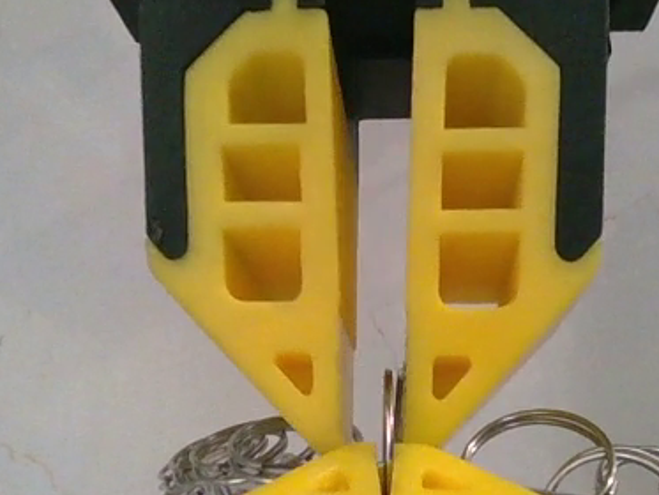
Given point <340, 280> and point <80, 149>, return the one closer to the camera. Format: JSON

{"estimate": "point <340, 280>"}

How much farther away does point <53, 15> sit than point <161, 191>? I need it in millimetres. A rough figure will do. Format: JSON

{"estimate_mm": 515}

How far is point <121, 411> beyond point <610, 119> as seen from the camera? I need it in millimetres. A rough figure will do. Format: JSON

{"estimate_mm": 53}

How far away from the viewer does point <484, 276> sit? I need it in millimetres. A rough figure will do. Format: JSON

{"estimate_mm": 101}

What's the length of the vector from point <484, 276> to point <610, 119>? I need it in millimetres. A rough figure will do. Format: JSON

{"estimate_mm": 252}

